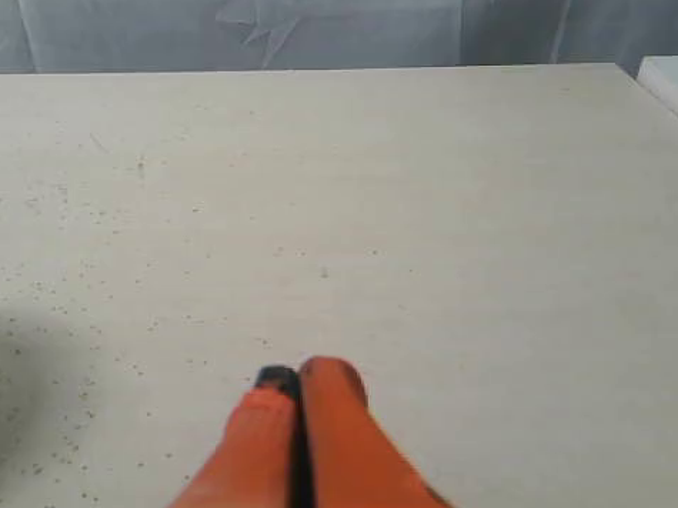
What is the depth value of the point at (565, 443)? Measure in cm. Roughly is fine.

33 centimetres or so.

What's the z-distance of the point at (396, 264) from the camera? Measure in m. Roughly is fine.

Estimated at 0.43 metres.

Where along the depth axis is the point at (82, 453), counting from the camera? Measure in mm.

It's about 312 millimetres away.

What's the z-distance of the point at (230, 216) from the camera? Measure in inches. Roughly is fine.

It's 18 inches away.

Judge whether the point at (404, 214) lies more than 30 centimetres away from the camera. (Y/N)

Y.

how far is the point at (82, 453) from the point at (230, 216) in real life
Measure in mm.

They're about 195 millimetres apart.

